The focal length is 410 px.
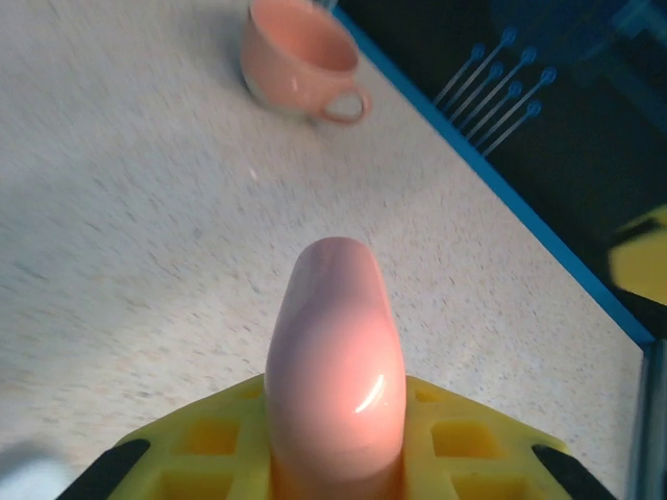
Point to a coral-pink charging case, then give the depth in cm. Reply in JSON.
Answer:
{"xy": [335, 366], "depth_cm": 5.8}

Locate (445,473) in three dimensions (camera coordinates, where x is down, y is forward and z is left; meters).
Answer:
(0.031, 0.055, -0.015)

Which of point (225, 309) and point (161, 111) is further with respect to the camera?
point (161, 111)

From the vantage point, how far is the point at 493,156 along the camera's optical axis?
0.60 metres

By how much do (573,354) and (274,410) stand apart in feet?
1.60

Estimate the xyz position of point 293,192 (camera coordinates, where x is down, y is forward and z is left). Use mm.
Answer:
(-53, 375, 37)

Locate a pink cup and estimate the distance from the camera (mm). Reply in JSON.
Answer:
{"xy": [296, 61], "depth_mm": 348}

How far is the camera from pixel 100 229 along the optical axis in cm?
27.1

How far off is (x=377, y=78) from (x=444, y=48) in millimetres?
111

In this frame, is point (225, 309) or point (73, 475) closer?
point (73, 475)

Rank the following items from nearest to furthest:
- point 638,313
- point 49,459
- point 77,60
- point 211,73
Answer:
1. point 49,459
2. point 77,60
3. point 211,73
4. point 638,313

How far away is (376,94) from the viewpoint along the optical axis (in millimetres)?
547

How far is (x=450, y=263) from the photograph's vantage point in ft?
1.41

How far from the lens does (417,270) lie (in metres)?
0.40

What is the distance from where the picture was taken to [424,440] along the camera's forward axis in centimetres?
6.3

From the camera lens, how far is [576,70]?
19.67 inches

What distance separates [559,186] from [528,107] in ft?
0.39

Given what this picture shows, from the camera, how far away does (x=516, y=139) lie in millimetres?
576

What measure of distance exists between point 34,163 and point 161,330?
0.479 feet
